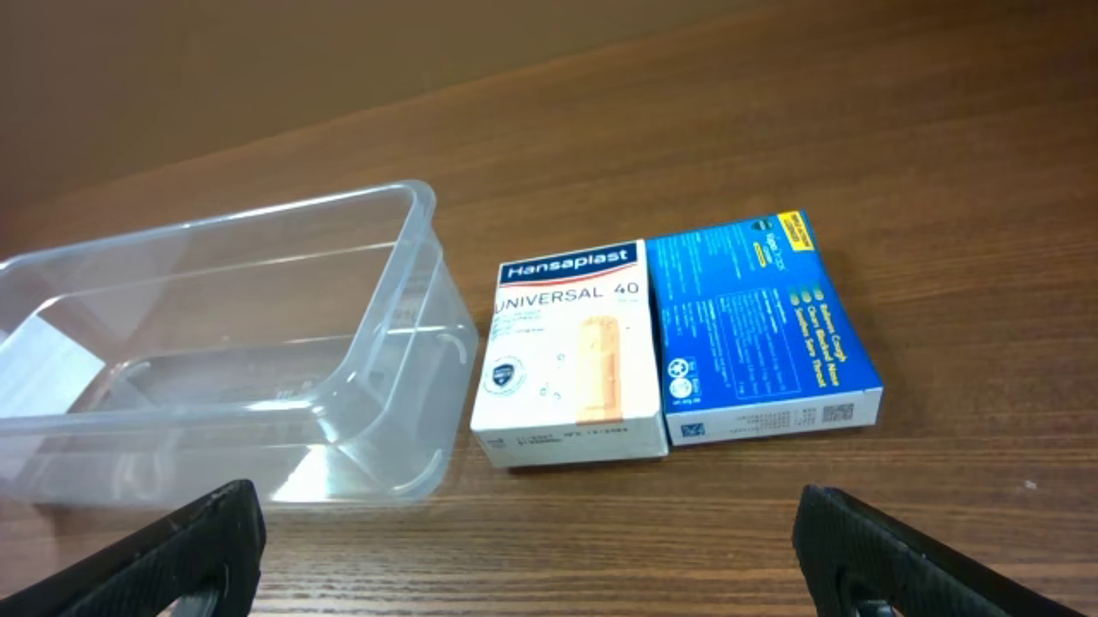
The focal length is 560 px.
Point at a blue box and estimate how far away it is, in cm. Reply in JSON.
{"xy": [767, 374], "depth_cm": 22.1}
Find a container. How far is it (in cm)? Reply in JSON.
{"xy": [237, 345], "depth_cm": 38.3}
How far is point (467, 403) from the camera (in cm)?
29.6
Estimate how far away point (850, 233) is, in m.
0.300
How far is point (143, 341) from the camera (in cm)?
39.0
